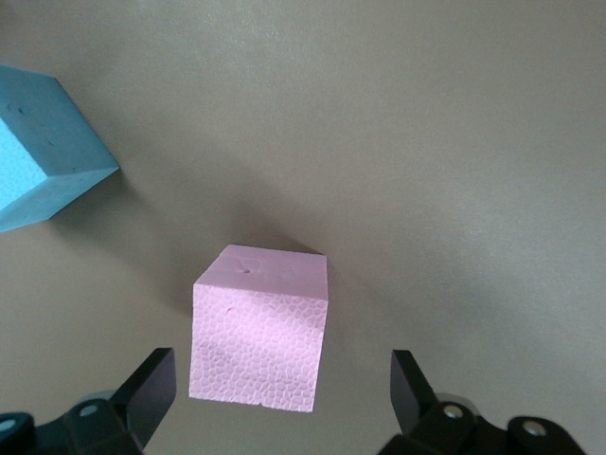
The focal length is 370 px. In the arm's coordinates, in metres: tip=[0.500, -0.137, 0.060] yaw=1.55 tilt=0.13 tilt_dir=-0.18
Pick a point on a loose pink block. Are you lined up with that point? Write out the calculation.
Loose pink block: pixel (260, 332)
Going straight down, the gripper lands at: (284, 362)
Gap right in the image ≈ -0.010 m
Gap up in the image ≈ 0.016 m
Image right, in the arm's axes = (cos(yaw), sin(yaw)) = (cos(1.55), sin(1.55)) = (0.021, 1.000)
Image up, in the arm's axes = (-sin(yaw), cos(yaw)) = (-1.000, 0.021)
Move = gap right × image right + gap up × image up = -0.010 × (0.021, 1.000) + 0.016 × (-1.000, 0.021) = (-0.016, -0.010) m
Target = tip + move = (0.500, -0.137) + (-0.016, -0.010) = (0.484, -0.147) m
Length of the move = √((-0.016)² + (-0.010)²) = 0.019 m
Lined up (within 0.02 m)? 0.019 < 0.02, so yes
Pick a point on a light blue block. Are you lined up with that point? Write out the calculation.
Light blue block: pixel (38, 153)
Going straight down, the gripper lands at: (284, 362)
Gap right in the image ≈ -0.106 m
Gap up in the image ≈ 0.097 m
Image right, in the arm's axes = (cos(yaw), sin(yaw)) = (cos(1.55), sin(1.55)) = (0.021, 1.000)
Image up, in the arm's axes = (-sin(yaw), cos(yaw)) = (-1.000, 0.021)
Move = gap right × image right + gap up × image up = -0.106 × (0.021, 1.000) + 0.097 × (-1.000, 0.021) = (-0.099, -0.104) m
Target = tip + move = (0.500, -0.137) + (-0.099, -0.104) = (0.401, -0.241) m
Length of the move = √((-0.099)² + (-0.104)²) = 0.144 m
Lined up (within 0.02 m)? 0.144 ≥ 0.02, so no
